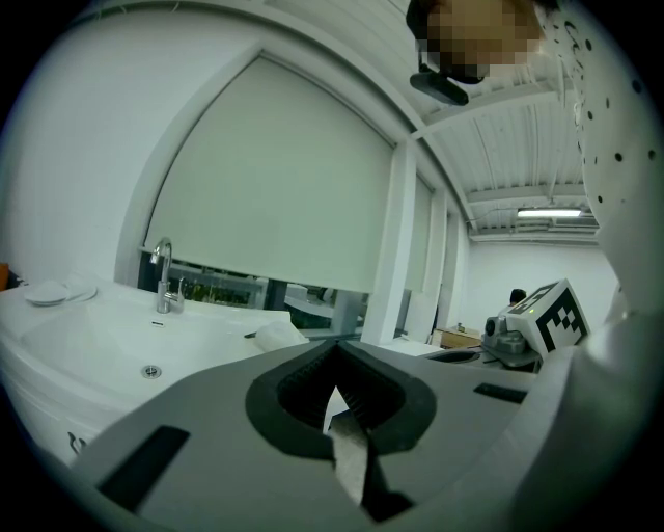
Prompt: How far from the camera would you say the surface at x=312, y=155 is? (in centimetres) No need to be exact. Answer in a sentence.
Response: In camera coordinates, the surface at x=312, y=155 has a depth of 90 centimetres.

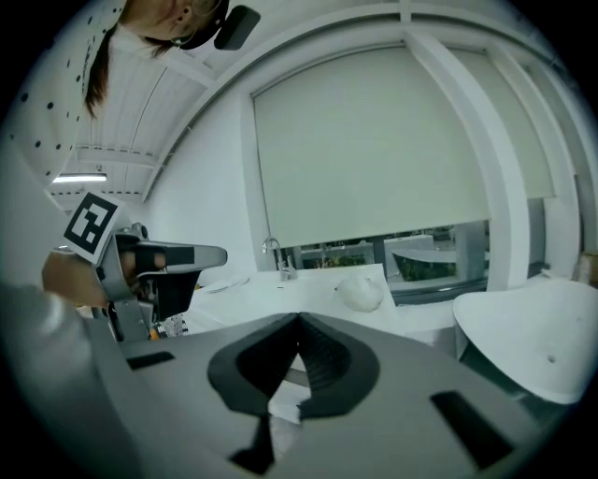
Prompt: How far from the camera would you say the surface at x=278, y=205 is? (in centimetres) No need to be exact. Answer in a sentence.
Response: In camera coordinates, the surface at x=278, y=205 has a depth of 101 centimetres.

